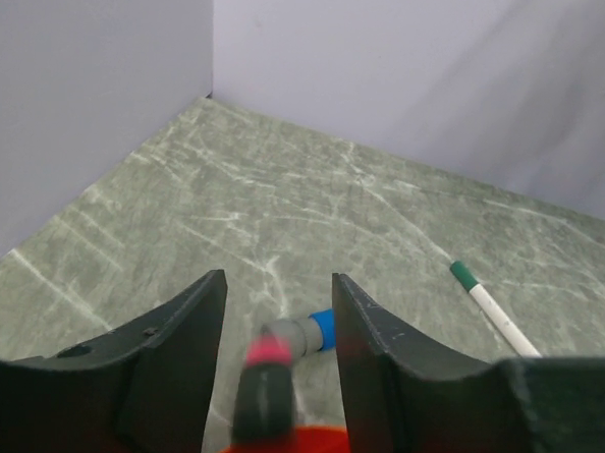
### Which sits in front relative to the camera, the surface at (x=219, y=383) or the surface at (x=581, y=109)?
surface at (x=219, y=383)

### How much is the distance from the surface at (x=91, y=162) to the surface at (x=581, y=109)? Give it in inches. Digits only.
20.7

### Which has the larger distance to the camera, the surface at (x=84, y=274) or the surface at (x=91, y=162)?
surface at (x=91, y=162)

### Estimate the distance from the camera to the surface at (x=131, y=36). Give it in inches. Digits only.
14.9

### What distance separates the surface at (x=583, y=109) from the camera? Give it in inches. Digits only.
17.8

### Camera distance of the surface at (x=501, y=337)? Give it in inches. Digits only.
13.2

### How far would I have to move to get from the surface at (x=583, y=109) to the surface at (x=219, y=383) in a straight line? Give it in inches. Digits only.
18.9

